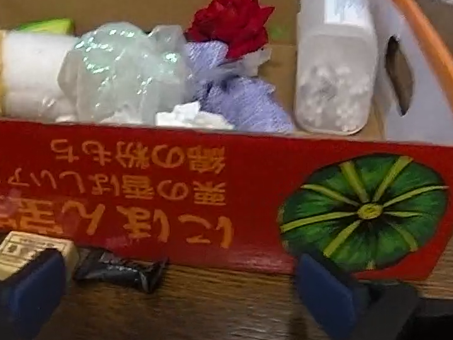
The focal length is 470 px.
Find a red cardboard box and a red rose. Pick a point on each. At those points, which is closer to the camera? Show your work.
Red cardboard box: pixel (379, 199), depth ≈ 14.5 cm
Red rose: pixel (232, 19), depth ≈ 28.4 cm
Comparison: 14.5 < 28.4
Closer to the camera: red cardboard box
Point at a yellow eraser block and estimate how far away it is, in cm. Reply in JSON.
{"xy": [19, 241], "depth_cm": 18.5}
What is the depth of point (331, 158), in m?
0.14
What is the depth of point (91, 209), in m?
0.17
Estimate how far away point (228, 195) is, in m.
0.15
